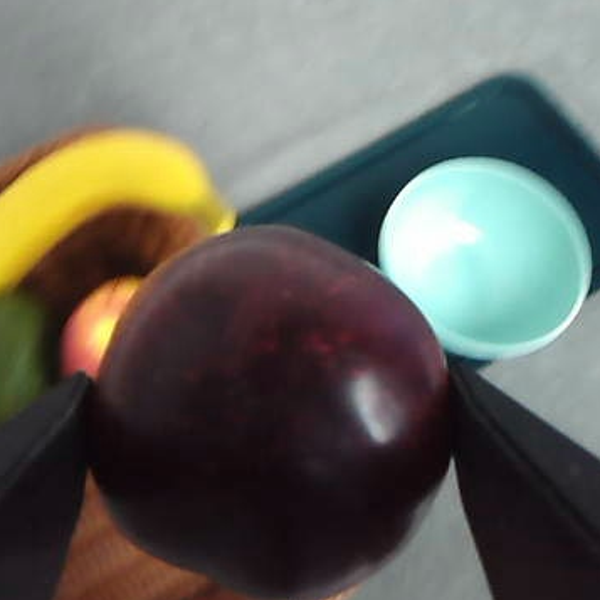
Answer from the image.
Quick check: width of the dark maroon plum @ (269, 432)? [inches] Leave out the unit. 2.0
